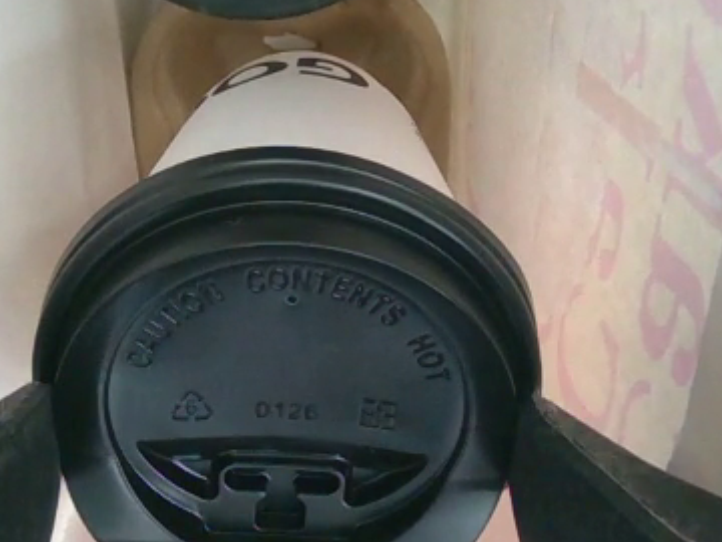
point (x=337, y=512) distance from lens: 0.147 m.
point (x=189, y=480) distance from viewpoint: 0.144 m.
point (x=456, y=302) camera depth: 0.132 m.
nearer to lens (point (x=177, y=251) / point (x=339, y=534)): Point (x=177, y=251).
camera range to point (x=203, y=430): 0.140 m.
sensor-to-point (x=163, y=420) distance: 0.139 m.
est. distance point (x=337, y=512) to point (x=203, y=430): 0.028 m.
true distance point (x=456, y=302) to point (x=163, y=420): 0.051 m.
